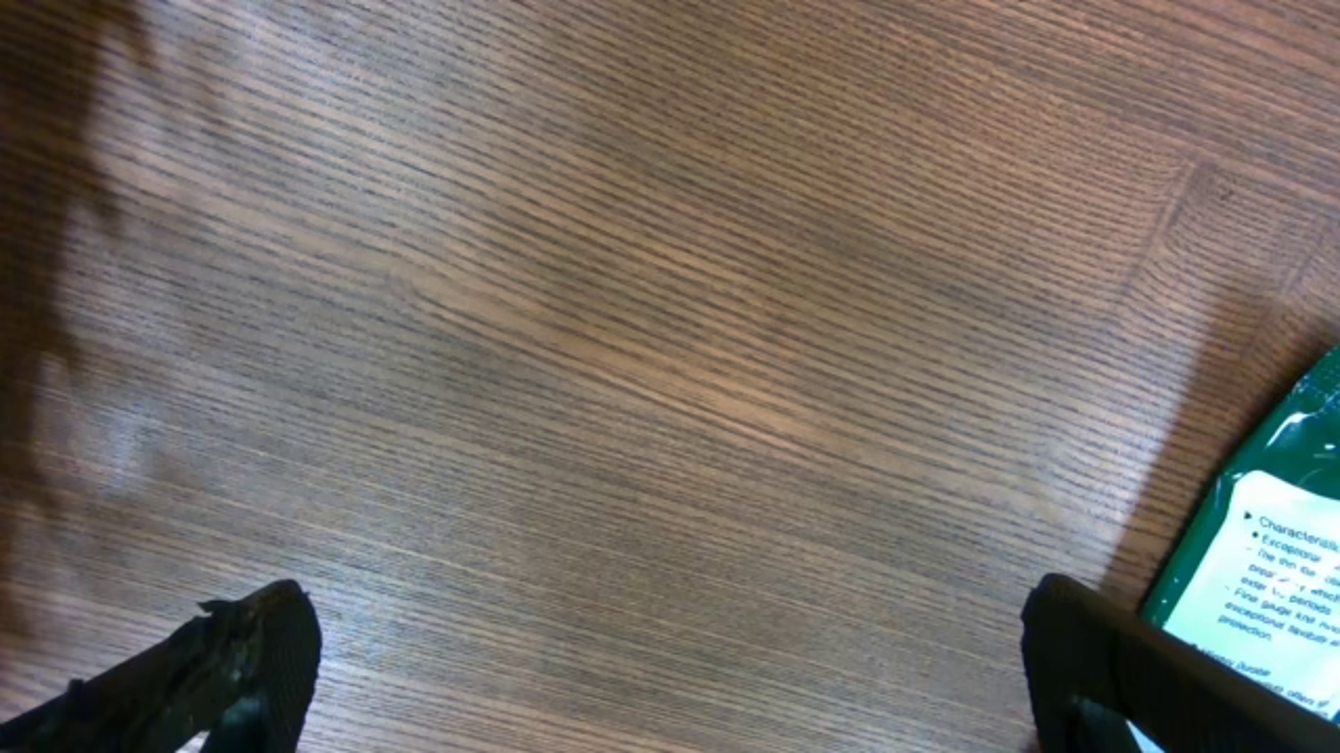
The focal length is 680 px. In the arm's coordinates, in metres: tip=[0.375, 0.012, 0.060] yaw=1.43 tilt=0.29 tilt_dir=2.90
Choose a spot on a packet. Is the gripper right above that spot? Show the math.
Packet: pixel (1244, 595)
Spot straight below the gripper: (659, 466)
Error right in the picture ≈ 0.157 m
Error up in the picture ≈ -0.035 m
Picture right, in the arm's axes = (cos(yaw), sin(yaw)) = (cos(1.43), sin(1.43)) = (0.140, 0.990)
Picture up, in the arm's axes = (-sin(yaw), cos(yaw)) = (-0.990, 0.140)
Move = error right × picture right + error up × picture up = 0.157 × (0.140, 0.990) + (-0.035) × (-0.990, 0.140) = (0.057, 0.151) m
New position = tip + move = (0.375, 0.012) + (0.057, 0.151) = (0.432, 0.163) m
Length of the move = √(0.057² + 0.151²) = 0.161 m
Lined up (within 0.02 m)? 0.161 ≥ 0.02, so no
